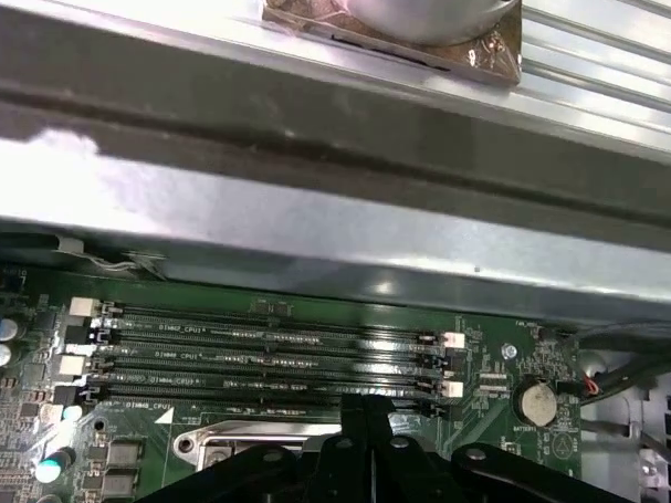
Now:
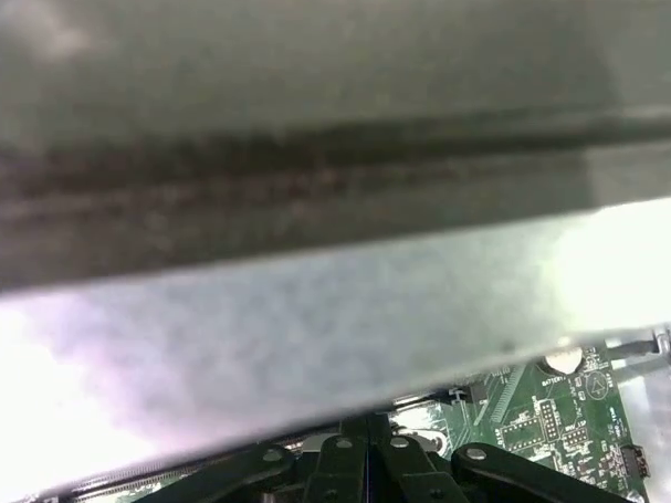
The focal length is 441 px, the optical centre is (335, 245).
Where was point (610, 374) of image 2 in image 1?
[578, 440]
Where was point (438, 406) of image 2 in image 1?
[418, 418]
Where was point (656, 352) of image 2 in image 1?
[626, 435]
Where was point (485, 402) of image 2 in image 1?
[459, 427]
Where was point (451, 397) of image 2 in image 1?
[431, 411]
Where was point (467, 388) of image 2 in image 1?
[446, 407]
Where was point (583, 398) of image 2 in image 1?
[547, 453]
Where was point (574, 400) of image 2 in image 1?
[538, 452]
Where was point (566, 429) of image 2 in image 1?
hidden
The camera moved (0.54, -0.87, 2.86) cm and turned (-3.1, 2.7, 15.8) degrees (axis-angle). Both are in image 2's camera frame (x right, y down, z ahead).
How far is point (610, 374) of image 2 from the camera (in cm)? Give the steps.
Same point in image 1: (578, 440)
Lens distortion: small
With the camera's turn undone = (578, 440) rotated by (3.1, -2.7, -15.8) degrees = (586, 341)
Shift in y = 341 - 374 = -33 px
Pixels from centre = 341 - 245 = 96 px
Depth = (focal length × move down - pixels from centre × move ahead) / shift = (441 × (-0.87) - 96 × 2.86) / (-33) = (-383.67 - 274.56) / (-33) = -658.23 / (-33) = 19.9 cm
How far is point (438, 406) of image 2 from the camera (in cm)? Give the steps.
Same point in image 1: (418, 418)
Lens distortion: small
With the camera's turn undone = (418, 418) rotated by (3.1, -2.7, -15.8) degrees = (435, 364)
Shift in y = 364 - 406 = -42 px
Pixels from centre = 364 - 245 = 119 px
Depth = (focal length × move down - pixels from centre × move ahead) / shift = (441 × (-0.87) - 119 × 2.86) / (-42) = (-383.67 - 340.34) / (-42) = -724.01 / (-42) = 17.2 cm
